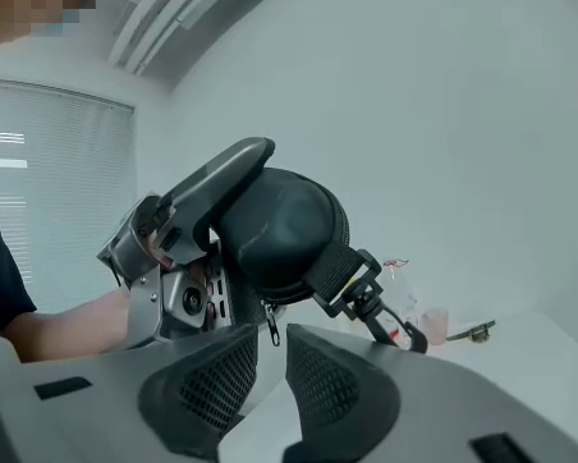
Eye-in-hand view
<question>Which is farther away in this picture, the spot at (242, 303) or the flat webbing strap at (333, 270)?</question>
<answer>The spot at (242, 303)</answer>
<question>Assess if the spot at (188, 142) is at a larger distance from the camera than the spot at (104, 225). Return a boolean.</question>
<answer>True</answer>
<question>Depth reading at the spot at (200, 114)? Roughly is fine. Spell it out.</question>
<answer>One thousand sixty-eight millimetres</answer>
